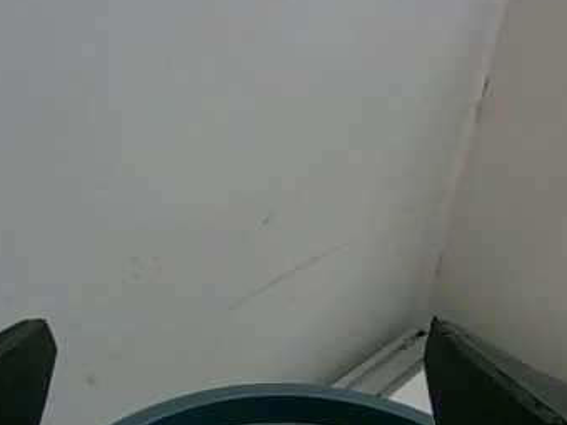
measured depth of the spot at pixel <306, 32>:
0.48 metres
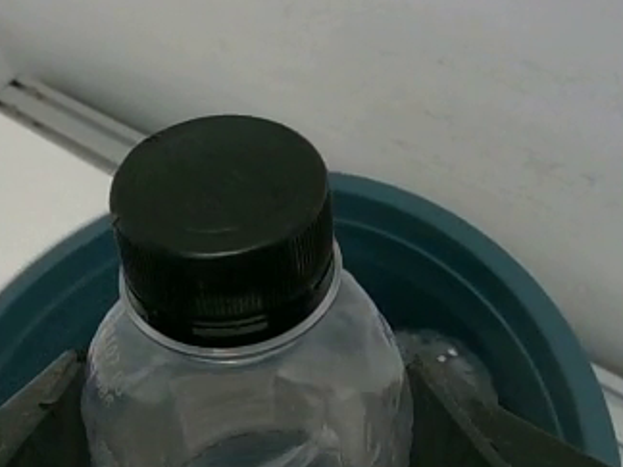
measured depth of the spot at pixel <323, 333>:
0.12 metres
